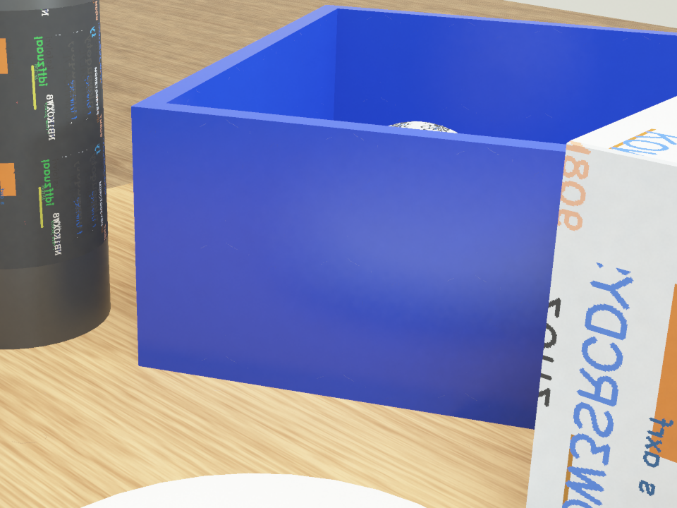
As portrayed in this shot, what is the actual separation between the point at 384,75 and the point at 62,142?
287 mm

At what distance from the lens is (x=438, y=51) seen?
2.388ft

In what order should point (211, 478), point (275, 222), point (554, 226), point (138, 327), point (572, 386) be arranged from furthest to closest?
1. point (138, 327)
2. point (275, 222)
3. point (554, 226)
4. point (211, 478)
5. point (572, 386)

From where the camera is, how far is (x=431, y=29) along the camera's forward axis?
0.724m

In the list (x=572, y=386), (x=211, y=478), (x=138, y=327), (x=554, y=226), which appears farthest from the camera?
(x=138, y=327)

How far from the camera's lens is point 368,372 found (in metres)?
0.489

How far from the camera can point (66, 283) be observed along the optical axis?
1.744 feet

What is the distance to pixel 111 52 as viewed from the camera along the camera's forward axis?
170.14 inches

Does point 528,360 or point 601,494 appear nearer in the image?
point 601,494

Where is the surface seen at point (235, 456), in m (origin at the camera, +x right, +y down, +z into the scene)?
(-0.040, 0.079, 0.449)

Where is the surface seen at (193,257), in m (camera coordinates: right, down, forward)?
(-0.062, 0.001, 0.493)

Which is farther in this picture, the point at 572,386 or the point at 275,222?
the point at 275,222

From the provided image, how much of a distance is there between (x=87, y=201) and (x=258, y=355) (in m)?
0.110

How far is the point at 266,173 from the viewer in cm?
47.0

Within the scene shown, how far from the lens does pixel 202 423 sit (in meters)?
0.473

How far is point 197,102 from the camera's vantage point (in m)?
0.519

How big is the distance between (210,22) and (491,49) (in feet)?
14.495

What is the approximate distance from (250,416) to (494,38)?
33.9cm

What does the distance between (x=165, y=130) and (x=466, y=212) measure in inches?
5.08

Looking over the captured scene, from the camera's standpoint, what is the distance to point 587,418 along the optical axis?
34.8cm

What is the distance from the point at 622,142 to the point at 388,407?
0.655ft

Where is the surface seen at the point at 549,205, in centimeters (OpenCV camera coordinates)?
(8.1, -1.9, 44.4)
